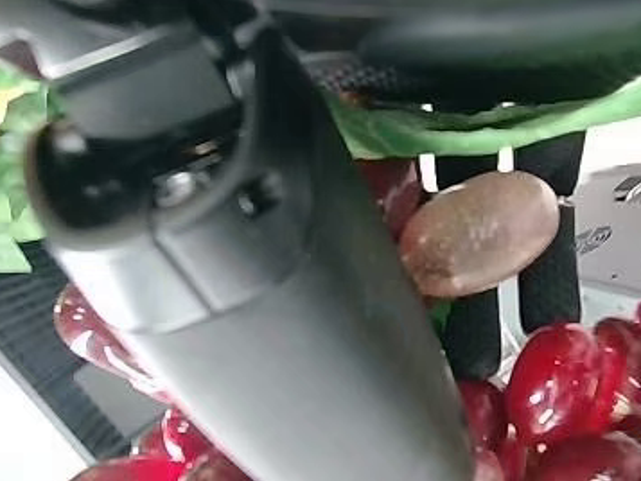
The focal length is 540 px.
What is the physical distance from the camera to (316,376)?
6.4 cm

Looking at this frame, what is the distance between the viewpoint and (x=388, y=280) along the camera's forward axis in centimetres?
7.0

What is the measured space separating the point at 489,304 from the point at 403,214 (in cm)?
3.0

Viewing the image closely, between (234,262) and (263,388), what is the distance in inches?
0.66

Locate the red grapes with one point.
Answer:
[575, 449]

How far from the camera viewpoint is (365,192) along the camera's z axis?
2.72 inches

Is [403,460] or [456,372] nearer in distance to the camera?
[403,460]

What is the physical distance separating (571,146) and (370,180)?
4.9cm

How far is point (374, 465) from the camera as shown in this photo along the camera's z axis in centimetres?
7.3

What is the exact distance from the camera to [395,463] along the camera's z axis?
0.074 meters

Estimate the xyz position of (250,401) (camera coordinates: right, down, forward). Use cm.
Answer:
(-0.8, 1.9, 6.4)

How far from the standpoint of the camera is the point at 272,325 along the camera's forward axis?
0.060m

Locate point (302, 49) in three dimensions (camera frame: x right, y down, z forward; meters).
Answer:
(-0.002, -0.023, 0.066)

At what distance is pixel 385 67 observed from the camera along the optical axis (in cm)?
7.1

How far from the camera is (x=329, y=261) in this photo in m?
0.061

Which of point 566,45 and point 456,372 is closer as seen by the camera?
point 566,45

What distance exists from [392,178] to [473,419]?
5.3 centimetres

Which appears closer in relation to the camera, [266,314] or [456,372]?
[266,314]
